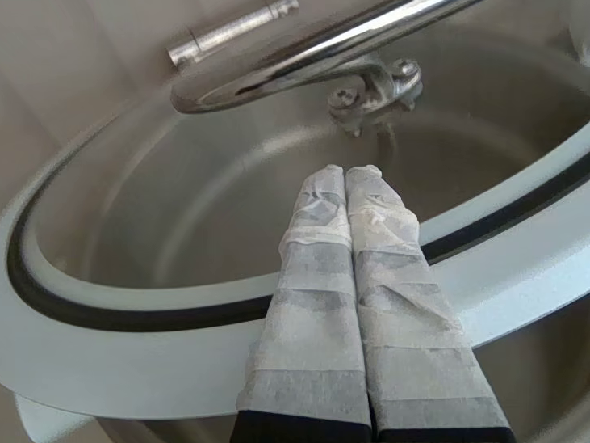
> Find the depth of point [79, 45]. [millimeters] No need to be exact.
377 mm
> Calculate the distance from point [79, 45] to point [255, 22]. [millimeters] No need to be exact.
142 mm
> Does point [77, 112] or point [37, 418] sit farther from the camera?
point [77, 112]
> distance camera point [98, 33]
[millimeters] No need to be exact.
379 mm
> Am I right that point [255, 22] is closer to the camera than point [98, 11], or not? Answer yes or no.
no
> Can you tell if point [34, 149] is more than 800 mm away from the camera? Answer yes or no.
no
> what's the real distance point [98, 33] to point [77, 112]
[millimeters] No need to be exact.
64 mm
